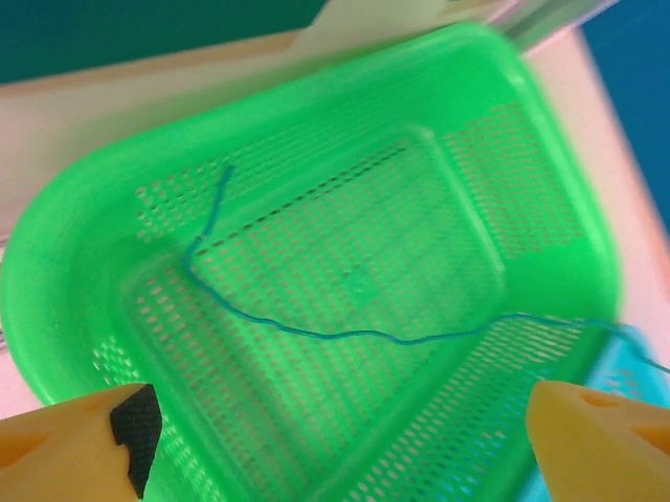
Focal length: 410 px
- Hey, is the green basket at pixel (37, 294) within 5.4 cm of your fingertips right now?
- no
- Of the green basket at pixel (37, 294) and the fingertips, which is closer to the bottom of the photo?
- the fingertips
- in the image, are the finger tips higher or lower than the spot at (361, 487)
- higher
